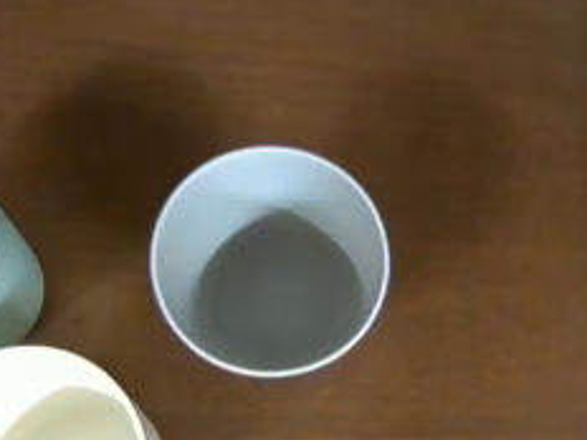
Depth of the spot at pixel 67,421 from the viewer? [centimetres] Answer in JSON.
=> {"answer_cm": 32.9}
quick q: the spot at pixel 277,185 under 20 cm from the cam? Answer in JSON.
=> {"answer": false}
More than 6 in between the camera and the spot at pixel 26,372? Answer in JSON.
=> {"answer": true}
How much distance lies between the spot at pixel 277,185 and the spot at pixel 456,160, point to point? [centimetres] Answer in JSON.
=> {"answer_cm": 10.0}
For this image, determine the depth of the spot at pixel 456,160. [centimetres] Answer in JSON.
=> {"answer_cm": 36.8}
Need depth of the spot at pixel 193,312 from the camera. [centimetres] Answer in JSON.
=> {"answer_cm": 31.5}
